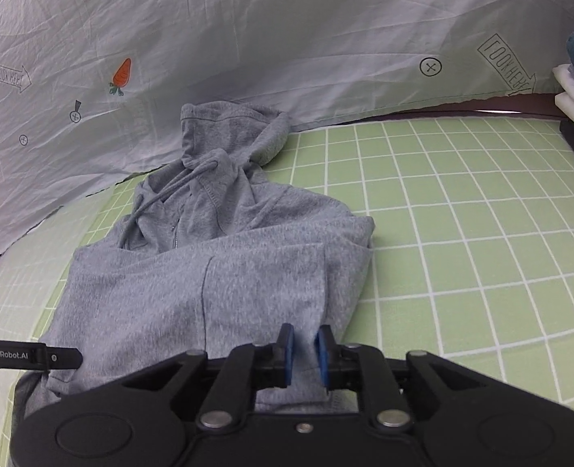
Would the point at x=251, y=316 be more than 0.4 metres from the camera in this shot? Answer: No
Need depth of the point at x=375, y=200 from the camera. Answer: 0.27 metres
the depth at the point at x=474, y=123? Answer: 0.34 metres
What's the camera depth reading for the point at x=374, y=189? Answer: 0.28 metres
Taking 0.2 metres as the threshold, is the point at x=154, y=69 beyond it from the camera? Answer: Yes
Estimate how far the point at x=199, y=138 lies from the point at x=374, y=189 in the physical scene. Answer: 0.26 metres
